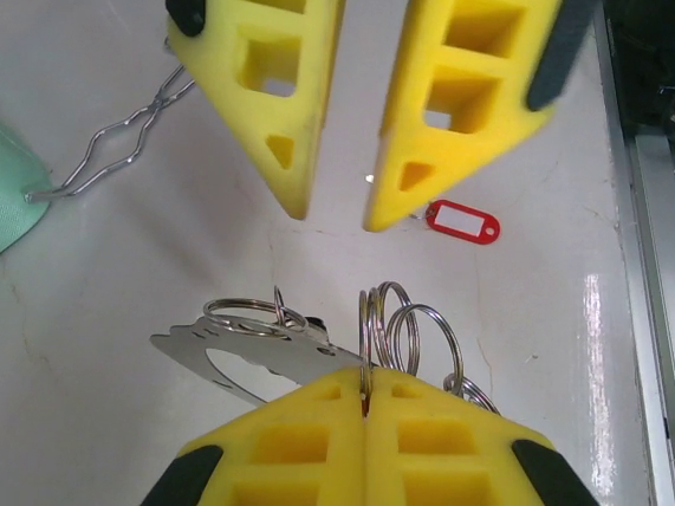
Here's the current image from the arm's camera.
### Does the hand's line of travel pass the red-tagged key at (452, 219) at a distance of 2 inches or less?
No

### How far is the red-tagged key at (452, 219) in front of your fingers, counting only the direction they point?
21 centimeters forward.

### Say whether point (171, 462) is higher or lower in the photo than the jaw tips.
Lower.

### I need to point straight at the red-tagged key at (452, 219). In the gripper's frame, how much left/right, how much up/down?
6 centimeters right, 6 centimeters down.

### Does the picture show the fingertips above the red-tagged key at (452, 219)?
No.

